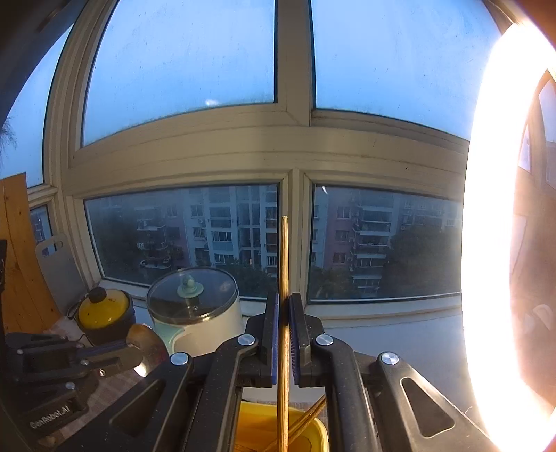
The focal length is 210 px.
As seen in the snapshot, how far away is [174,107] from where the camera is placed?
34.0 cm

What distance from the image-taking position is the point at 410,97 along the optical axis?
1.085 feet

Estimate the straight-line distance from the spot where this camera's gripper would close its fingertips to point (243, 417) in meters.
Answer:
0.16

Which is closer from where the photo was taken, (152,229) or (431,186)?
(431,186)

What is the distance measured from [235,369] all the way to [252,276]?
445 mm

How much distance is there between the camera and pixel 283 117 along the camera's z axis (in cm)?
32.1

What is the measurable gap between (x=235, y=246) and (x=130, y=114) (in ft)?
1.38

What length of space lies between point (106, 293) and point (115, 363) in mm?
403

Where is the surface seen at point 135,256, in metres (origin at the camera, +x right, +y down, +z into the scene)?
(-0.418, 0.042, 0.516)

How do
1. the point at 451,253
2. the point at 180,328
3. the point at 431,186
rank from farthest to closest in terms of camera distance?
the point at 451,253
the point at 431,186
the point at 180,328

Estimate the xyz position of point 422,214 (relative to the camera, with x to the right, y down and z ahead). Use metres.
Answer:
(0.329, -0.064, 0.413)

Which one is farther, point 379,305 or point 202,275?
point 379,305

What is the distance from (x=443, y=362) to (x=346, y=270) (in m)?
0.33

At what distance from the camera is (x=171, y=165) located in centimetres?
35.6

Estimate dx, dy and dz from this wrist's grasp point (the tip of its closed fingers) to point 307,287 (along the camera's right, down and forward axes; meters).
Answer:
(0.060, 0.066, 0.345)

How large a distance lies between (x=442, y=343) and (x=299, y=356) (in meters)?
0.51

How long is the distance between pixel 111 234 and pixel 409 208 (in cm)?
80.5

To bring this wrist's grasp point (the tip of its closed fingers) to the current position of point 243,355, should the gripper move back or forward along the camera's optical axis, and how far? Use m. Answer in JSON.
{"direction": "back", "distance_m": 0.057}

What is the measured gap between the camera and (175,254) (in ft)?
1.64

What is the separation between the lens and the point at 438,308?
45.7 centimetres

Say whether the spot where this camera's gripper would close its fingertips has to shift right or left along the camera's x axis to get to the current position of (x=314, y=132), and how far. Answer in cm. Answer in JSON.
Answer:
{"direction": "right", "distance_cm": 5.6}

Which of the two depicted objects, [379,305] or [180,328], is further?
[379,305]

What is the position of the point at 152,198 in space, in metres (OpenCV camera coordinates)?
(-0.311, -0.105, 0.448)

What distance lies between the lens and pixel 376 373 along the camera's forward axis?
0.06 m

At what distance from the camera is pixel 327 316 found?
47.5 cm

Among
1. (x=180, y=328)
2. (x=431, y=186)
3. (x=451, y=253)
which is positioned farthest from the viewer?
(x=451, y=253)

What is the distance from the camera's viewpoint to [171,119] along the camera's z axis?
1.075ft
